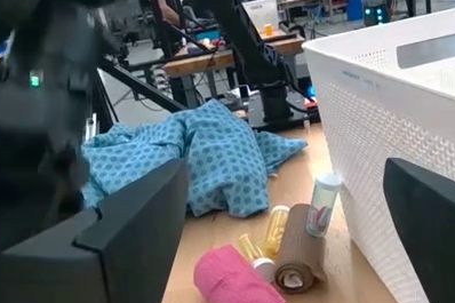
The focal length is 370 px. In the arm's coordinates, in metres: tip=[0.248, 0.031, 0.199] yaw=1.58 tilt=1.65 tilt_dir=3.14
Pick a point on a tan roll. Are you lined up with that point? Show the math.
Tan roll: pixel (298, 264)
Spot straight below the gripper: below the picture
Offset right in the picture ~ -0.008 m
Offset up in the picture ~ 0.184 m
Picture right, in the arm's axes = (cos(yaw), sin(yaw)) = (cos(1.58), sin(1.58)) = (-0.009, 1.000)
Picture up, in the arm's axes = (-sin(yaw), cos(yaw)) = (-1.000, -0.009)
Move = offset right * picture right + offset up * picture up = -0.008 * (-0.009, 1.000) + 0.184 * (-1.000, -0.009) = (-0.184, -0.010) m
Goal = tip + move = (0.248, 0.031) + (-0.184, -0.010) = (0.064, 0.021) m
Distance to move = sqrt((-0.184)**2 + (-0.010)**2) = 0.184 m
Lined up (within 0.02 m)? 0.184 >= 0.02, so no
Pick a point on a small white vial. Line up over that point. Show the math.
Small white vial: pixel (322, 207)
Spot straight below the gripper: below the picture
Offset right in the picture ~ 0.023 m
Offset up in the picture ~ 0.209 m
Picture right, in the arm's axes = (cos(yaw), sin(yaw)) = (cos(1.58), sin(1.58)) = (-0.009, 1.000)
Picture up, in the arm's axes = (-sin(yaw), cos(yaw)) = (-1.000, -0.009)
Move = offset right * picture right + offset up * picture up = 0.023 * (-0.009, 1.000) + 0.209 * (-1.000, -0.009) = (-0.209, 0.021) m
Goal = tip + move = (0.248, 0.031) + (-0.209, 0.021) = (0.039, 0.052) m
Distance to move = sqrt((-0.209)**2 + 0.021**2) = 0.210 m
Lined up before the move (within 0.02 m)? 0.210 >= 0.02, so no
